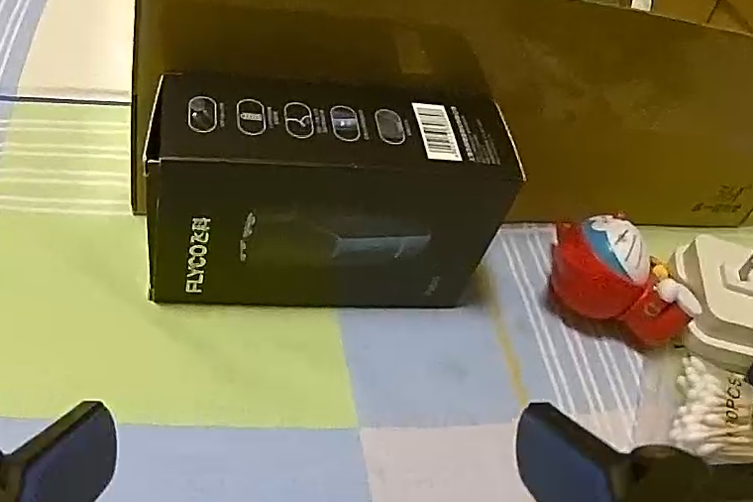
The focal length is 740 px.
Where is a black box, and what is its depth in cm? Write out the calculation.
Location: (279, 189)
Endpoints: (147, 187), (515, 196)
Size in the image = √((515 - 147)² + (196 - 187)²) = 368 px
Physical size ≈ 12.7 cm
Distance from the camera = focal length × physical size / size in the image = 740 × 12.7 / 368 = 25.5 cm
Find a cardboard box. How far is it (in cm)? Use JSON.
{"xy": [676, 113], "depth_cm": 29.6}
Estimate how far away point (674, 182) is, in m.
0.336
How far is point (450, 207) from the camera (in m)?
0.257
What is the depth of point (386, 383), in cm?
27.7
